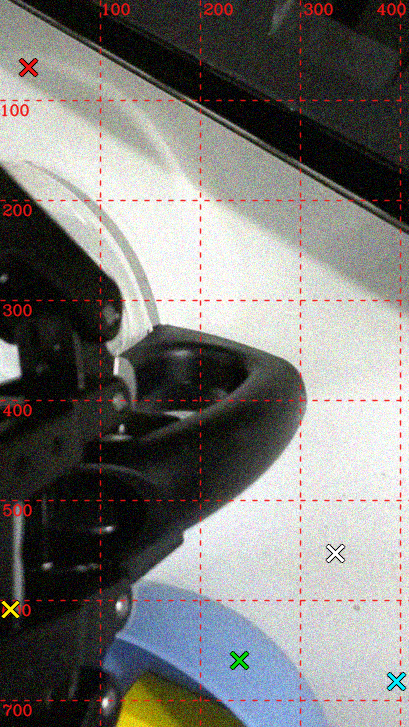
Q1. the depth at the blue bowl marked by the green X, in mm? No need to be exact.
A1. 213mm

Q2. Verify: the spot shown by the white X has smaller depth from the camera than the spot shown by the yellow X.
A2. Nope

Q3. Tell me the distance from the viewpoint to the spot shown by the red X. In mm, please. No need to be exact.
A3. 250mm

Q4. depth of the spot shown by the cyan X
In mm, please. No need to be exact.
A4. 230mm

